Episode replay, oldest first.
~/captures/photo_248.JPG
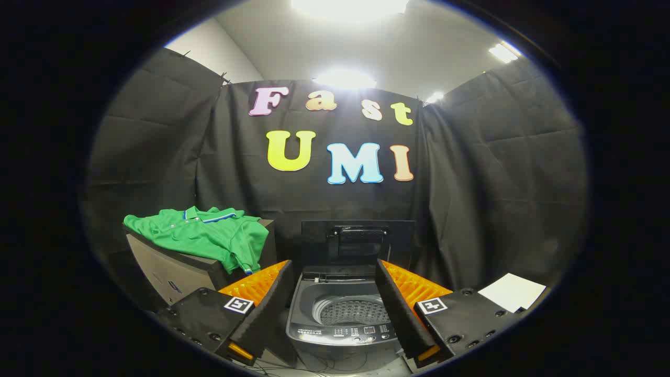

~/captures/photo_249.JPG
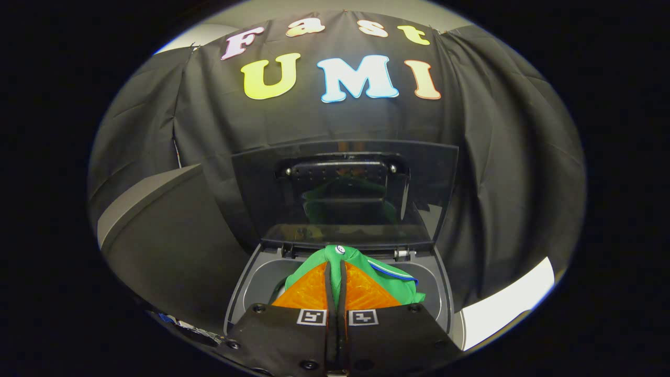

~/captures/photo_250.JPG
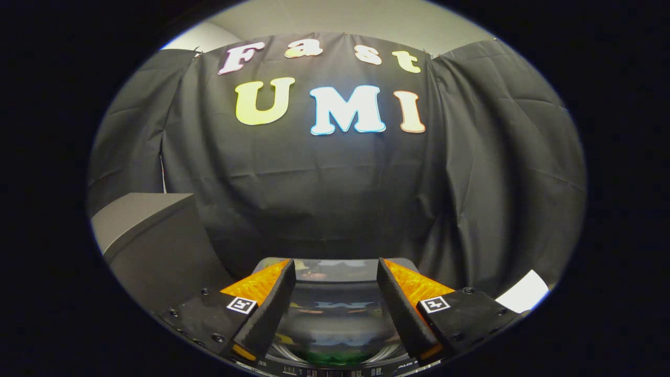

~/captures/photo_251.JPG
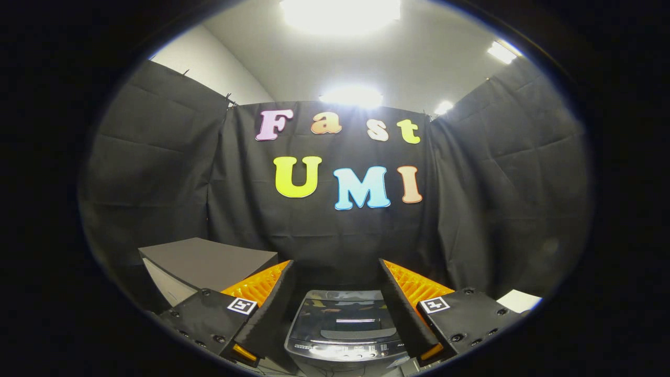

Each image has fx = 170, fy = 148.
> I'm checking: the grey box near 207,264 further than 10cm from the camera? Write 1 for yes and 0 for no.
1
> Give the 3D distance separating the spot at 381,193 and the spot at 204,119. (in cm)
146.5cm.
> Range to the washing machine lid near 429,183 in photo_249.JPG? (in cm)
23.8cm.
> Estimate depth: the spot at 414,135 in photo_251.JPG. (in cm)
128.8cm.
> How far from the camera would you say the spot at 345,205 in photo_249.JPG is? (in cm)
27.2cm.
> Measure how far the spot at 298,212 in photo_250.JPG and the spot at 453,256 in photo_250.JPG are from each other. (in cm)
87.4cm.
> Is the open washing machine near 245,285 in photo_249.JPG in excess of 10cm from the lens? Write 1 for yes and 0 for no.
1
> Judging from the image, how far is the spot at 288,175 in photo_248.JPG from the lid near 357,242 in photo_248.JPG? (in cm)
72.0cm.
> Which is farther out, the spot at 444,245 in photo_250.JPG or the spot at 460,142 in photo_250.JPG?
The spot at 444,245 in photo_250.JPG.
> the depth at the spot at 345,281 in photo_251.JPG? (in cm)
99.1cm.
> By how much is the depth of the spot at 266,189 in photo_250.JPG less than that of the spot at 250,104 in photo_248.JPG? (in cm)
22.4cm.
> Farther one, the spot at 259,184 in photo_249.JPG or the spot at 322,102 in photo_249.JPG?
The spot at 322,102 in photo_249.JPG.
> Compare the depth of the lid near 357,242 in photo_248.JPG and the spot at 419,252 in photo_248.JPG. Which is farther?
The spot at 419,252 in photo_248.JPG.
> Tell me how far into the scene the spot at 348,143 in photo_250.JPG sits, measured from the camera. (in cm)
78.3cm.
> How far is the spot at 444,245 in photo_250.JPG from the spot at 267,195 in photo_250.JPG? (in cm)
100.0cm.
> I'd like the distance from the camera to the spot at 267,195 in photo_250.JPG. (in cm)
77.6cm.
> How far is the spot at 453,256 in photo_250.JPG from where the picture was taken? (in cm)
73.2cm.
